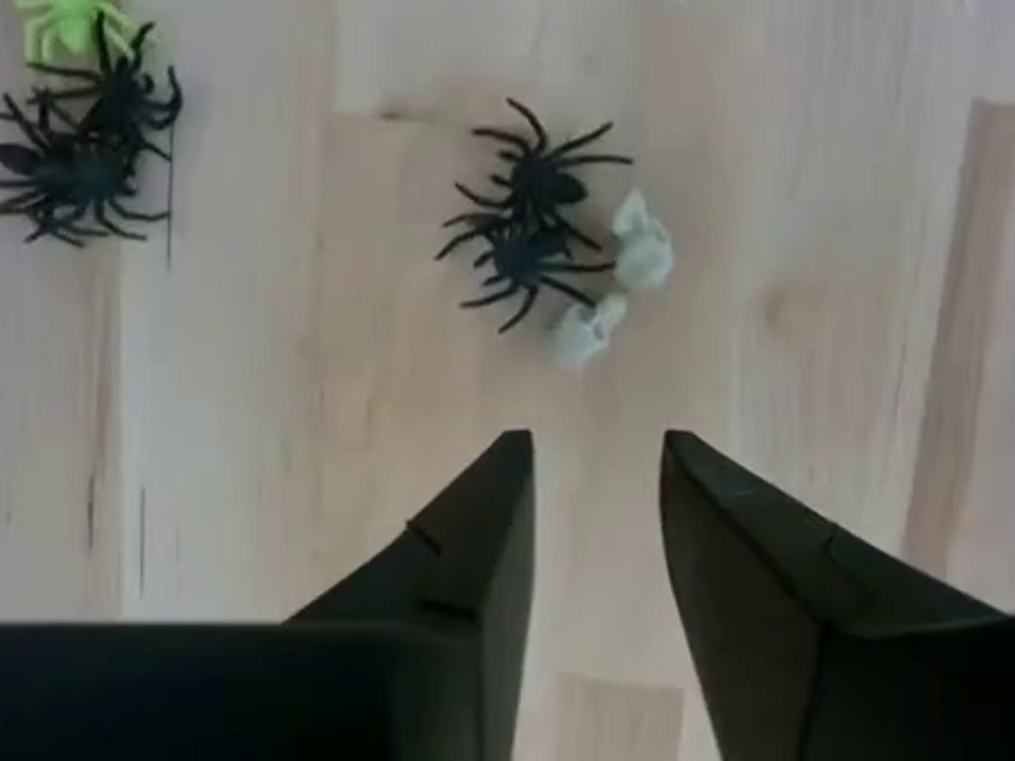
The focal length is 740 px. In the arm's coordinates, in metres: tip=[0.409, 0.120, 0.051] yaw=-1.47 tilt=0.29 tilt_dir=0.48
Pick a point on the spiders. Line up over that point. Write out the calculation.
Spiders: pixel (529, 214)
Going straight down, the gripper lands at: (619, 412)
Offset right in the image ≈ -0.019 m
Offset up in the image ≈ 0.041 m
Image right, in the arm's axes = (cos(yaw), sin(yaw)) = (cos(-1.47), sin(-1.47)) = (0.101, -0.995)
Image up, in the arm's axes = (-sin(yaw), cos(yaw)) = (0.995, 0.101)
Move = offset right · image right + offset up · image up = -0.019 · (0.101, -0.995) + 0.041 · (0.995, 0.101) = (0.039, 0.023) m
Goal = tip + move = (0.409, 0.120) + (0.039, 0.023) = (0.448, 0.143) m
Distance to move = √(0.039² + 0.023²) = 0.045 m
Lined up before moving (within 0.02 m)? 0.045 ≥ 0.02, so no
